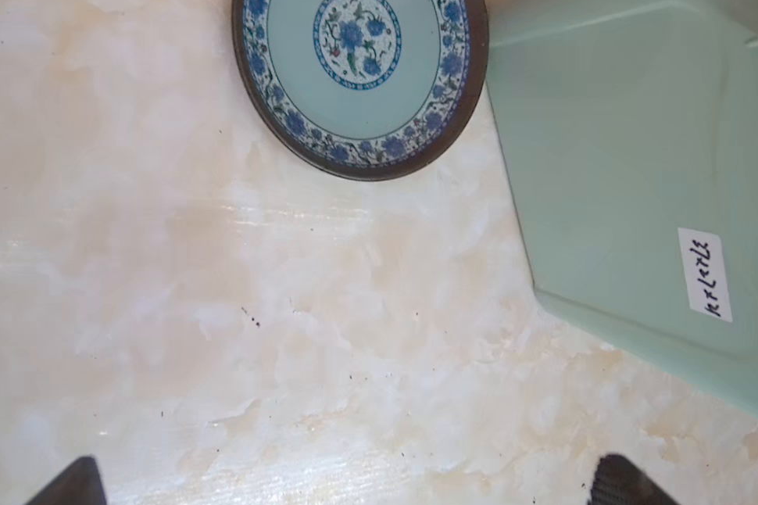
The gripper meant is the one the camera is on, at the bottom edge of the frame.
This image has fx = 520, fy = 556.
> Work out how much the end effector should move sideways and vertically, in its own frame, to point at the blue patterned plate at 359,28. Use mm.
Right by 8mm, then up by 27mm
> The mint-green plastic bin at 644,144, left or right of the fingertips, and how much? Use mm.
Right by 133mm
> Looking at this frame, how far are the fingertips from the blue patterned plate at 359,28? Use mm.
Approx. 241mm
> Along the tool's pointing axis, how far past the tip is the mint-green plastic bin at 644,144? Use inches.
Approx. 6.0in
